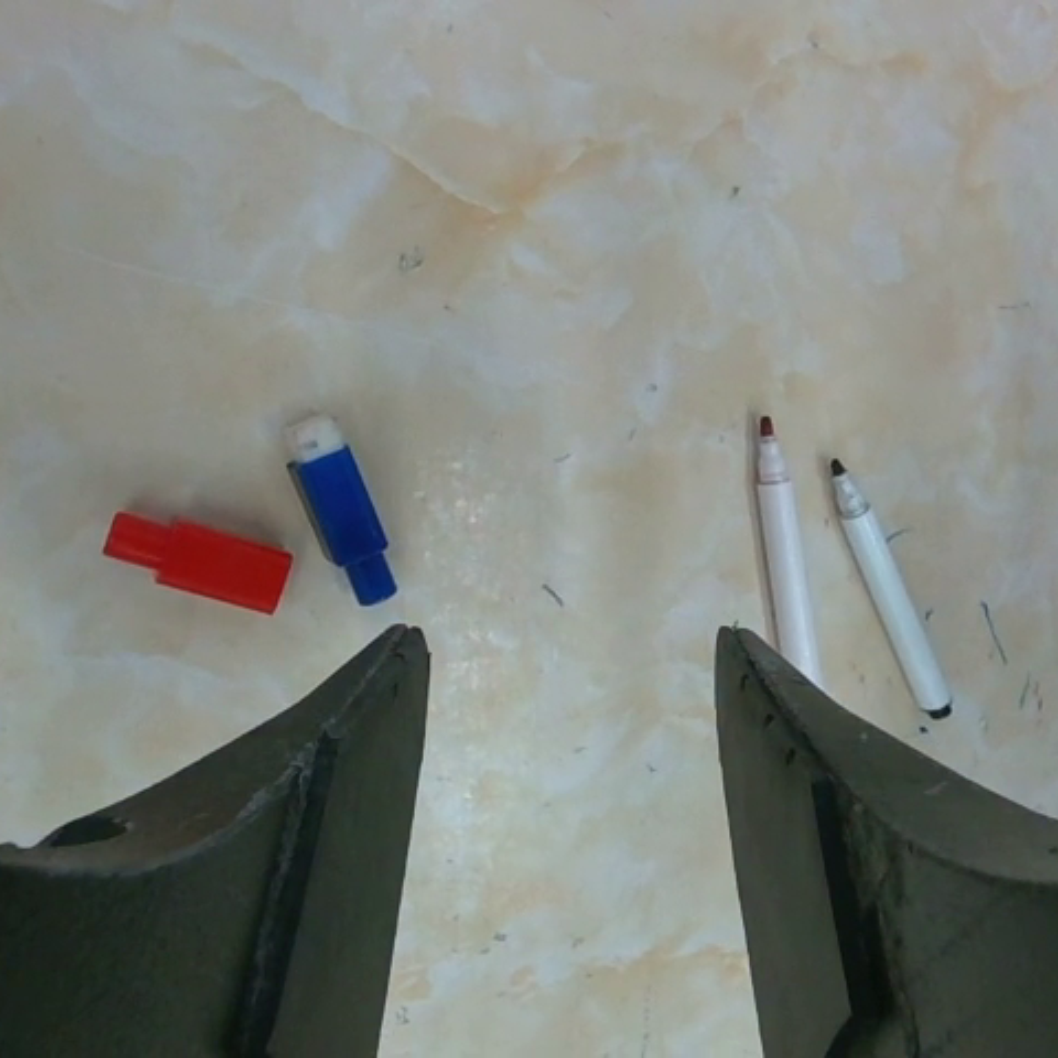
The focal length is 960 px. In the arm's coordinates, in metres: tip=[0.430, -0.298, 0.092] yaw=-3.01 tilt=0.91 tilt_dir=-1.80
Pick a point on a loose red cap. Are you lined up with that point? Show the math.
Loose red cap: pixel (197, 563)
Where the gripper would land if lowered straight down: (435, 602)
Gap right in the picture ≈ -0.051 m
Gap up in the picture ≈ 0.012 m
Picture right, in the arm's axes = (cos(yaw), sin(yaw)) = (cos(-3.01), sin(-3.01)) = (-0.991, -0.131)
Picture up, in the arm's axes = (-sin(yaw), cos(yaw)) = (0.131, -0.991)
Move = gap right × picture right + gap up × picture up = -0.051 × (-0.991, -0.131) + 0.012 × (0.131, -0.991) = (0.052, -0.005) m
Target = tip + move = (0.430, -0.298) + (0.052, -0.005) = (0.482, -0.303) m
Length of the move = √(0.052² + (-0.005)²) = 0.052 m
Lined up (within 0.02 m)? 0.052 ≥ 0.02, so no
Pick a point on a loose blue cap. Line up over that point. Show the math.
Loose blue cap: pixel (342, 510)
Where the gripper would land if lowered straight down: (435, 602)
Gap right in the picture ≈ -0.023 m
Gap up in the picture ≈ 0.021 m
Picture right, in the arm's axes = (cos(yaw), sin(yaw)) = (cos(-3.01), sin(-3.01)) = (-0.991, -0.131)
Picture up, in the arm's axes = (-sin(yaw), cos(yaw)) = (0.131, -0.991)
Move = gap right × picture right + gap up × picture up = -0.023 × (-0.991, -0.131) + 0.021 × (0.131, -0.991) = (0.026, -0.018) m
Target = tip + move = (0.430, -0.298) + (0.026, -0.018) = (0.456, -0.316) m
Length of the move = √(0.026² + (-0.018)²) = 0.032 m
Lined up to begin with (within 0.02 m)? 0.032 ≥ 0.02, so no
